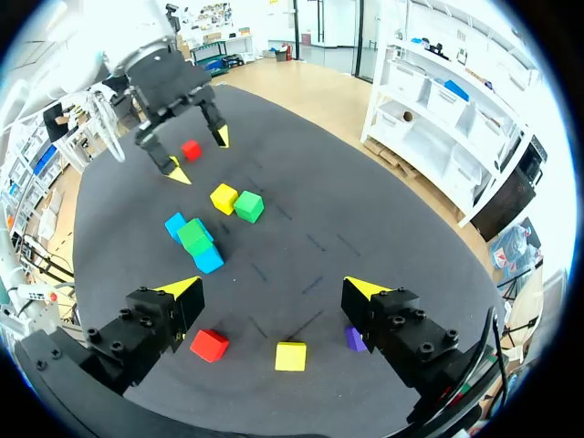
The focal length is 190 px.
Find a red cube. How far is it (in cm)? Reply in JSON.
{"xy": [210, 346], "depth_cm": 16.3}
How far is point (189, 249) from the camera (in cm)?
20.3
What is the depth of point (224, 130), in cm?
28.2
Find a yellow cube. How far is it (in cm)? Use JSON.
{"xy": [290, 353], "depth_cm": 15.9}
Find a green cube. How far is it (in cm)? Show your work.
Position in the image: (248, 205)
Endpoints: (241, 217), (257, 194)
Size in the image = √((257 - 241)² + (217 - 194)²) = 28 px
True size ≈ 3.9 cm
Distance = focal length · true size / size in the image = 190 · 3.9 / 28 = 26.5 cm
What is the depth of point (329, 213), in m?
0.284
